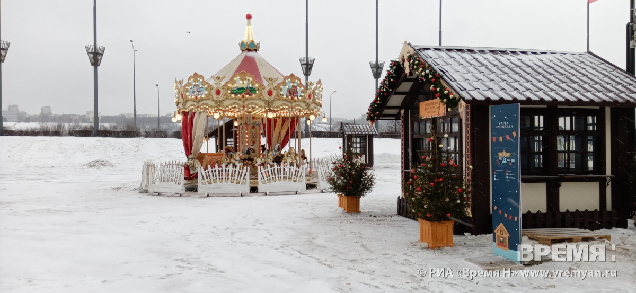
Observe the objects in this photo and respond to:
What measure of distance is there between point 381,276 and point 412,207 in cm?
206

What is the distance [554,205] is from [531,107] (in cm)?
184

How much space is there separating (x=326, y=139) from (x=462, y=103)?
35.5 metres

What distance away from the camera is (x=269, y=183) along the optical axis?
14.5m

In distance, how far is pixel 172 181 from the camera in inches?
559

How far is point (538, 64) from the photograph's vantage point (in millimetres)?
8555

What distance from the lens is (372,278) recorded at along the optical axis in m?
5.12

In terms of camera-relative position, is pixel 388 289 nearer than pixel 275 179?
Yes

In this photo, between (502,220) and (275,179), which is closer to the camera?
(502,220)

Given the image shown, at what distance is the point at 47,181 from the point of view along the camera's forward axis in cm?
1867

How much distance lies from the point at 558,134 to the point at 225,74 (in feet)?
37.6

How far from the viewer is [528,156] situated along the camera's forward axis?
7.61m

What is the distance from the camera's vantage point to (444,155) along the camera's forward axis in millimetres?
6977

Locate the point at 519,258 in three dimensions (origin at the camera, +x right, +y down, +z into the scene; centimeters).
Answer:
(264, 148, 548)

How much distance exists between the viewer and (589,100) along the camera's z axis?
7.11 metres

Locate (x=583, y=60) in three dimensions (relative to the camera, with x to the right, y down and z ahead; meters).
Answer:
(5.88, -1.91, 9.23)

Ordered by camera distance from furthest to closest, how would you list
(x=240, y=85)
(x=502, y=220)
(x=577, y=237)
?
(x=240, y=85), (x=577, y=237), (x=502, y=220)

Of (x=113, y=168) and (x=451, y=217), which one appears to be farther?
(x=113, y=168)

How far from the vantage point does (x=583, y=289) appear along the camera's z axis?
15.2 feet

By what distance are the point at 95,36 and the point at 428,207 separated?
32.0 m

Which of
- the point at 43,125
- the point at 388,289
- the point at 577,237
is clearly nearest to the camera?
the point at 388,289

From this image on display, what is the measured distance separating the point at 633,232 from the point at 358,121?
2501 inches

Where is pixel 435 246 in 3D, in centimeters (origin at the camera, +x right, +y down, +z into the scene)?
(184, 156, 654)
